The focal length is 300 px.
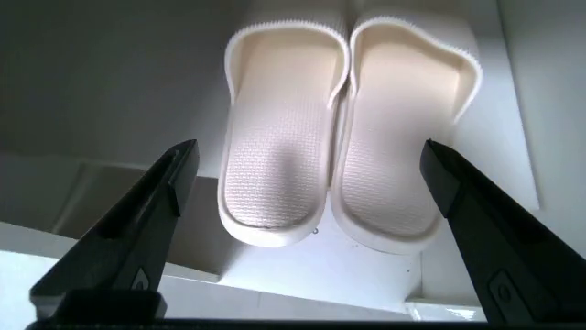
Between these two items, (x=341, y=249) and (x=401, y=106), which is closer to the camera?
(x=401, y=106)

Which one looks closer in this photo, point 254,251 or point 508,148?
point 508,148

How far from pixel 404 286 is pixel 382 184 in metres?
0.264

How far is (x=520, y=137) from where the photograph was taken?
217 millimetres

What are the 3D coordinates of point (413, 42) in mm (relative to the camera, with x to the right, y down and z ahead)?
(89, -89, 219)

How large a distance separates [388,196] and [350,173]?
27 mm

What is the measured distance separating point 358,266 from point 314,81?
28.3 centimetres

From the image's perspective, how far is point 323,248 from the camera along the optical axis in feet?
1.375

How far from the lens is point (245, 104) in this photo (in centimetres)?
21.7

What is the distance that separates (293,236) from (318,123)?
0.259 ft

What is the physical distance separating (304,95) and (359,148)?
0.056m

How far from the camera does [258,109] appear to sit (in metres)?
0.215

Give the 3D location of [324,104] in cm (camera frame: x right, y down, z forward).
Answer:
(2.3, -4.2, 21.4)

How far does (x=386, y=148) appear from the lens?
197mm

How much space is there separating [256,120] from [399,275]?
0.304m

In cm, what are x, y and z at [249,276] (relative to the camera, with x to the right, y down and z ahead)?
(-5.9, 15.5, 41.4)

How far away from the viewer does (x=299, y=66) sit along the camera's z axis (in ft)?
0.736

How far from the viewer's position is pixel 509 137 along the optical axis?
0.216 m

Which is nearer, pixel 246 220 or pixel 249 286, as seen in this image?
pixel 246 220

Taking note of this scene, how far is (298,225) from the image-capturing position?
18.4cm

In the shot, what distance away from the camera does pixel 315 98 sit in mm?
216
